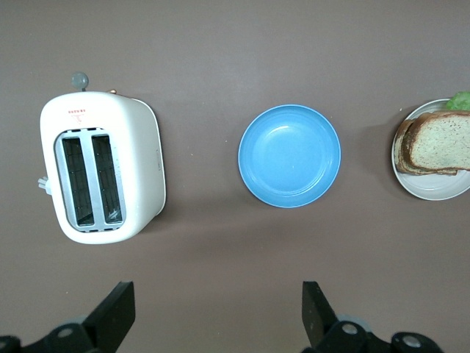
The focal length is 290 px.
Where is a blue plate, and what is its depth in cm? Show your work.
Location: (289, 151)
Opposite edges: (252, 193), (326, 119)
Apparent size = √((326 - 252)² + (193 - 119)²) = 105 px
Physical size ≈ 20.0 cm
Distance = focal length × physical size / apparent size = 290 × 20.0 / 105 = 55.2 cm
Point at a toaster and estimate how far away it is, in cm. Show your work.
Location: (103, 182)
Opposite edges: (94, 92), (106, 243)
Apparent size = √((106 - 94)² + (243 - 92)²) = 151 px
Physical size ≈ 21.8 cm
Distance = focal length × physical size / apparent size = 290 × 21.8 / 151 = 41.9 cm
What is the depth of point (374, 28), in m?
0.536
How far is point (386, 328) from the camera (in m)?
0.640
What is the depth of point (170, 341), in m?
0.634
